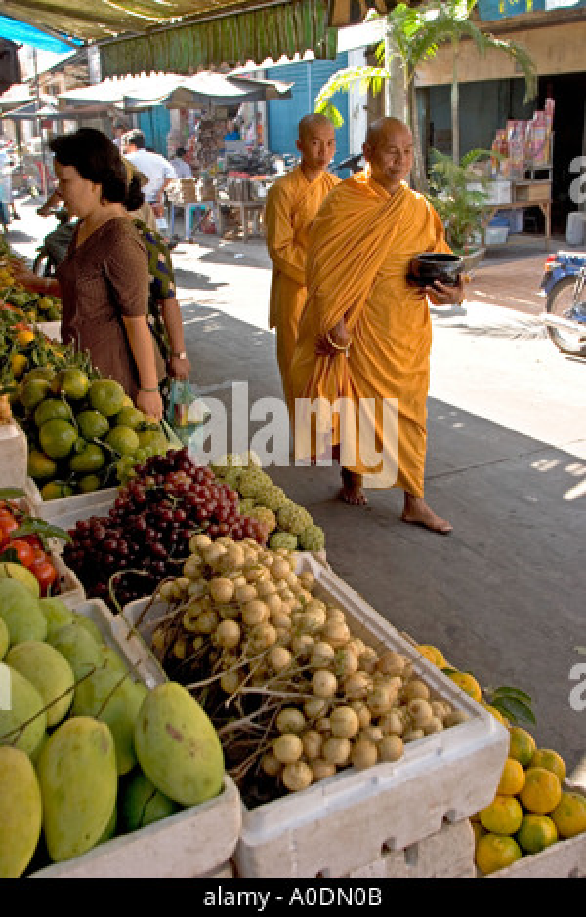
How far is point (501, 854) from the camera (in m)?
1.604
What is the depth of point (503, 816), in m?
1.644
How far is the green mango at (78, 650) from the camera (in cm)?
121.8
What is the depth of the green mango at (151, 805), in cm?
109.1
